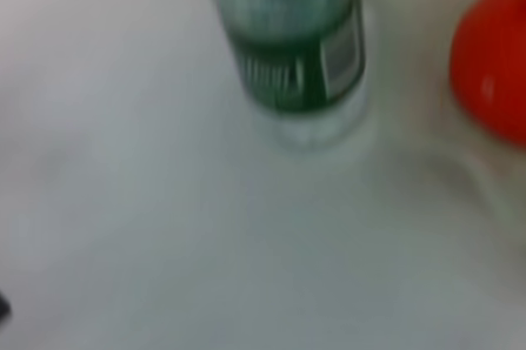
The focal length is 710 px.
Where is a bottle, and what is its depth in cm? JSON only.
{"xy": [290, 8], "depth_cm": 26.4}
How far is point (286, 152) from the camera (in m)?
0.34
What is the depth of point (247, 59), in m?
0.29
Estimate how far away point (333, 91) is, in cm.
30.8
